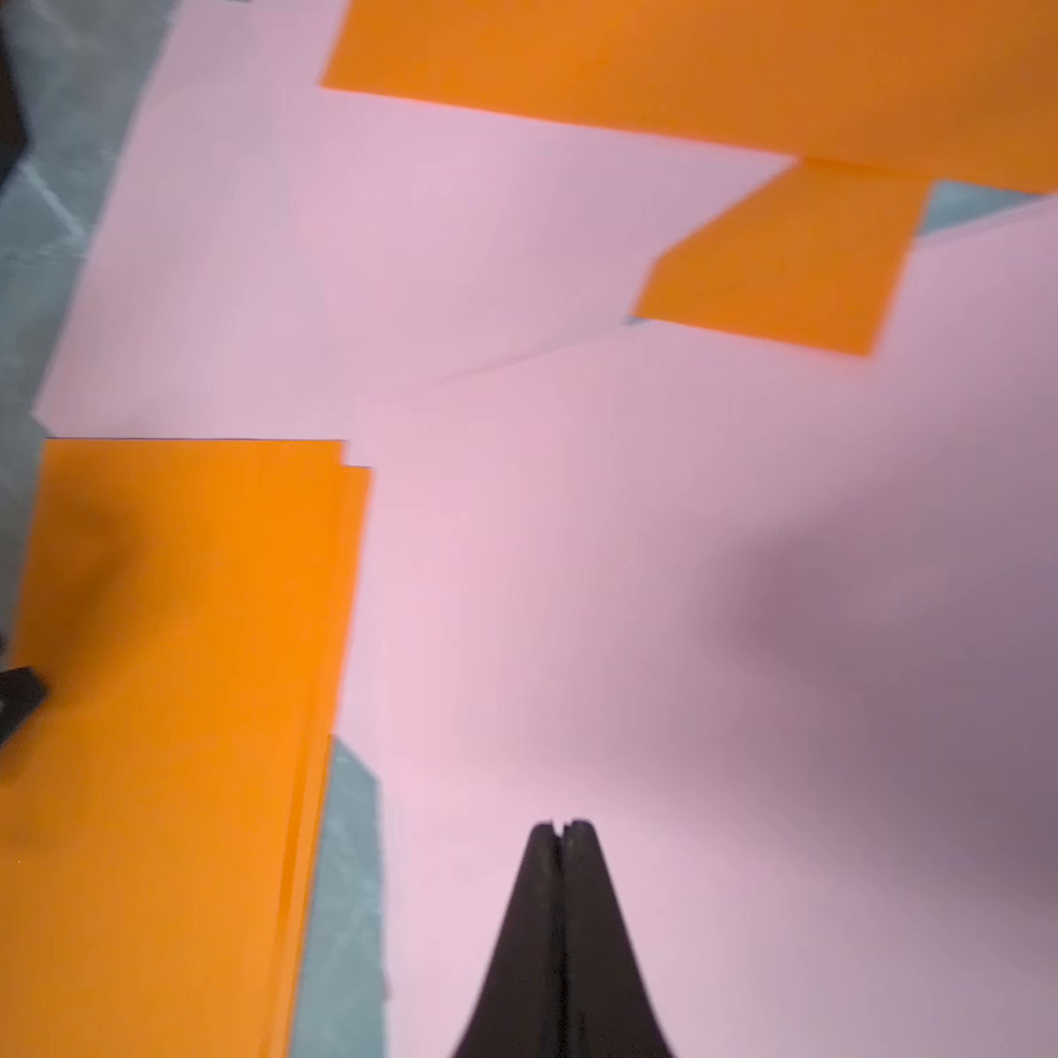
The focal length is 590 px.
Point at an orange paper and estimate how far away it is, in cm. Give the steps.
Position in the image: (789, 270)
Endpoints: (767, 338), (796, 167)
Apparent size = √((796 - 767)² + (338 - 167)²) = 173 px
True size ≈ 4.1 cm
Depth = focal length × true size / apparent size = 590 × 4.1 / 173 = 14.0 cm
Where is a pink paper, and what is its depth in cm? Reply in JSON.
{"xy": [942, 637], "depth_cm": 12.2}
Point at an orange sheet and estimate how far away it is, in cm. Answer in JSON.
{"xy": [154, 806], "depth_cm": 23.0}
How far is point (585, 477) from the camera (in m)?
0.163
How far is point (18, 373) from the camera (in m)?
0.328
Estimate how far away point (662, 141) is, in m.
0.164
